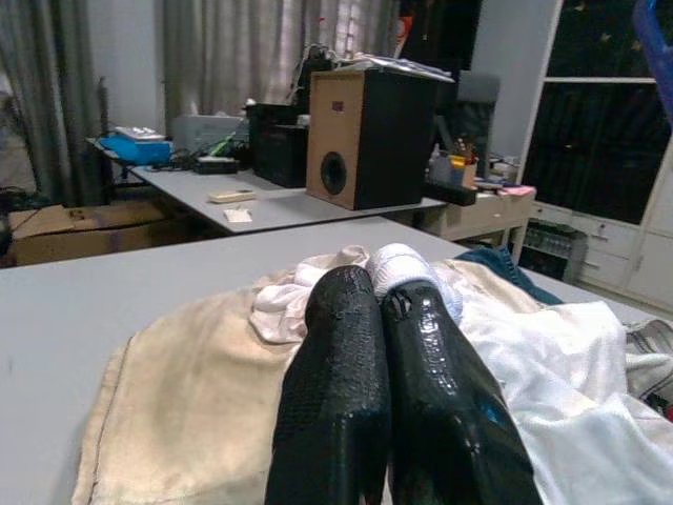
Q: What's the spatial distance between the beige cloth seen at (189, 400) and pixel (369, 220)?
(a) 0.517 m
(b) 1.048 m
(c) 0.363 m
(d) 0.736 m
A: (d)
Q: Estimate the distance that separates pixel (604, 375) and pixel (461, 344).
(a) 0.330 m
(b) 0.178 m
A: (a)
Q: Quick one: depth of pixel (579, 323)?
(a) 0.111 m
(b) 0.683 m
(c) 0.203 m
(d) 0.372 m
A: (d)
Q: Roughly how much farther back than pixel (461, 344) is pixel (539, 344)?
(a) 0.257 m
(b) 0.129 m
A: (a)
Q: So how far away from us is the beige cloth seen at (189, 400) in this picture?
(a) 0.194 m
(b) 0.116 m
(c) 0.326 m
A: (c)
